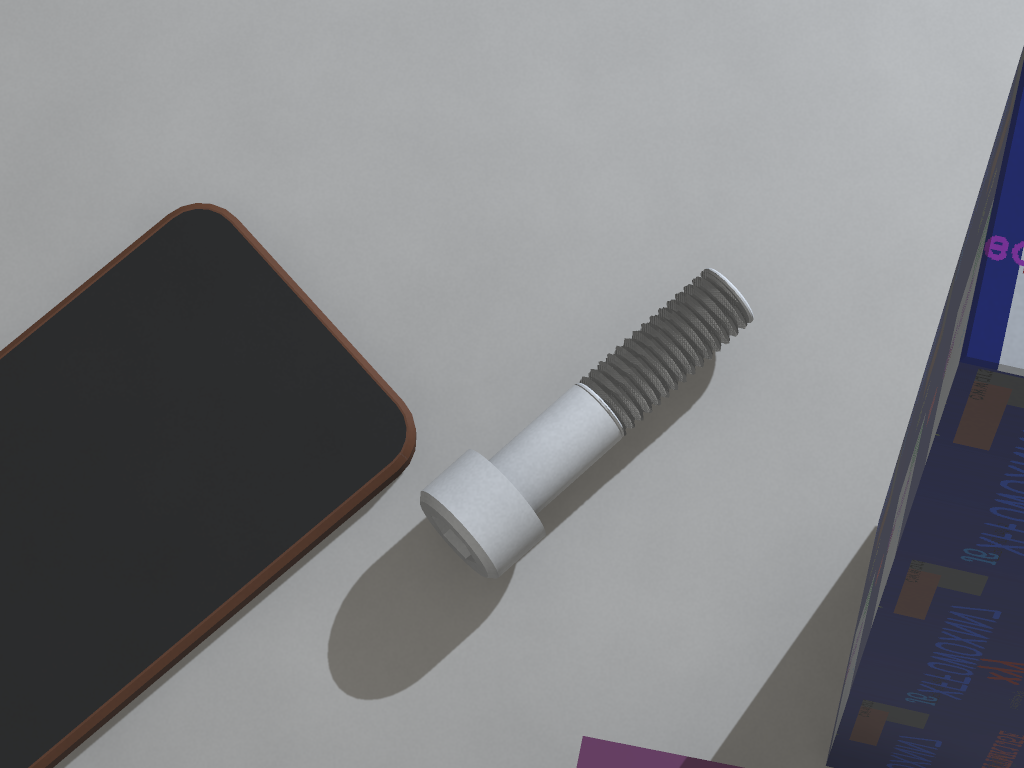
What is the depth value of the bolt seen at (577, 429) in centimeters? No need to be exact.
In this image, the depth of the bolt seen at (577, 429) is roughly 87 cm.
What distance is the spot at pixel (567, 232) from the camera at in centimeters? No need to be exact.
The distance from the camera to the spot at pixel (567, 232) is 90 cm.
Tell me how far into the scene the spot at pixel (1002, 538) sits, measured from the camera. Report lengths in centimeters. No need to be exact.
The z-distance from the camera to the spot at pixel (1002, 538) is 67 cm.
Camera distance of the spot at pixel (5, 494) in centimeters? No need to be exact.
From the lens, the spot at pixel (5, 494) is about 88 cm away.
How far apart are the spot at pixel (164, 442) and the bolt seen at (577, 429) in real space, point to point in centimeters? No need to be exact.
In the real scene, the spot at pixel (164, 442) and the bolt seen at (577, 429) are separated by 9 cm, point to point.
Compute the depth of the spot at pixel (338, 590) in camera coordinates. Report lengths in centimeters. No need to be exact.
The distance from the camera to the spot at pixel (338, 590) comes out to 88 cm.
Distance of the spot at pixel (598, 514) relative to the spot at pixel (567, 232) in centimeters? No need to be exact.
The real-world distance between the spot at pixel (567, 232) and the spot at pixel (598, 514) is approximately 6 cm.
